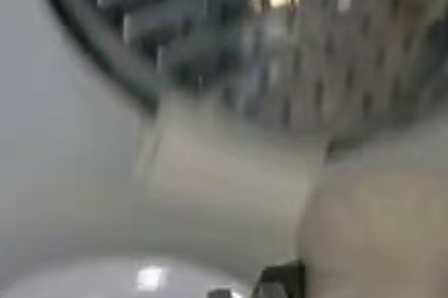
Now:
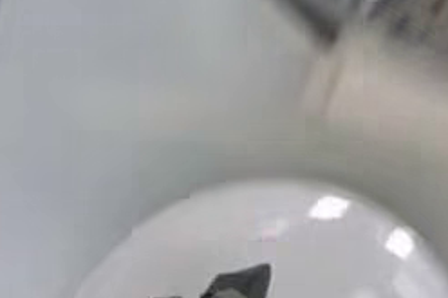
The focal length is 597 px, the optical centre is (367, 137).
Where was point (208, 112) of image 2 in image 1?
[42, 195]
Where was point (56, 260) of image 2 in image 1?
out of view
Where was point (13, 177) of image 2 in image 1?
out of view
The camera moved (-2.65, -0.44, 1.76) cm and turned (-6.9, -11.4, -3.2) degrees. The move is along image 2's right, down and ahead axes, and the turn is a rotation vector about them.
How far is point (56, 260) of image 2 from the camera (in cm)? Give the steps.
Match in image 1: out of view, so can't triangulate
Estimated depth ≈ 42.3 cm
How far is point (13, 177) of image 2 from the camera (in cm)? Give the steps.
Match in image 1: out of view, so can't triangulate
Estimated depth ≈ 41.7 cm
